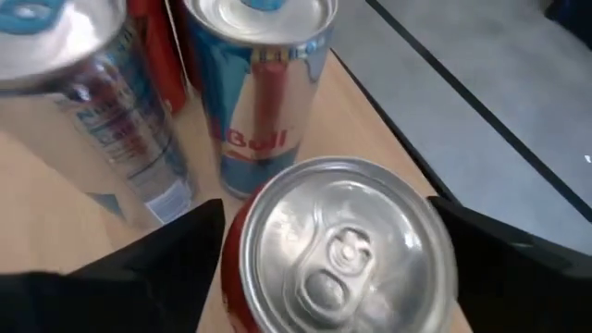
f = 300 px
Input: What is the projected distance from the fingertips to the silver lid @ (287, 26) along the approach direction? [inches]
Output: 0.4 inches
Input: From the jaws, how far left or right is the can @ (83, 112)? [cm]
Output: left by 7.5 centimeters
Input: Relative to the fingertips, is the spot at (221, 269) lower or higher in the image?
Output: lower
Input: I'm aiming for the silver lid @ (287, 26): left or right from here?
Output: left
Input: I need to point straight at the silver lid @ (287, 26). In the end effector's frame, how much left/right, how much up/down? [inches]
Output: left by 0.5 inches, up by 2.5 inches
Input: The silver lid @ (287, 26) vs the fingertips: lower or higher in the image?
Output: higher
